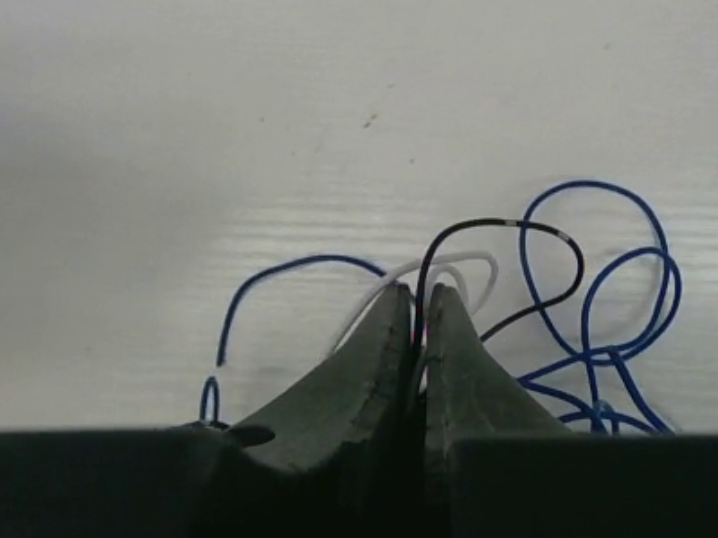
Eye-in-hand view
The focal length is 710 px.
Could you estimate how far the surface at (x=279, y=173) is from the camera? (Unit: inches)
9.2 inches.

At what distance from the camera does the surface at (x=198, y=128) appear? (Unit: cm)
24.1 centimeters.

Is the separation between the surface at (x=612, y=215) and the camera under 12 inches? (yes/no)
Yes.

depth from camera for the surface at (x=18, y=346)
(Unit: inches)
10.1 inches.

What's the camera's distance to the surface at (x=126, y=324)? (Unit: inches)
9.7 inches.

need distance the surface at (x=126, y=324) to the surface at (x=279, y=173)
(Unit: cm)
7.2 centimeters.

